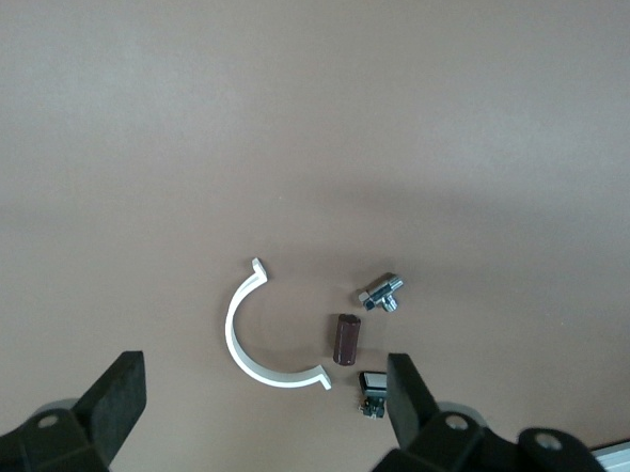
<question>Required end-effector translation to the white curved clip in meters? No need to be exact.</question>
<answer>Right by 0.00 m, down by 0.18 m, forward by 0.37 m.</answer>
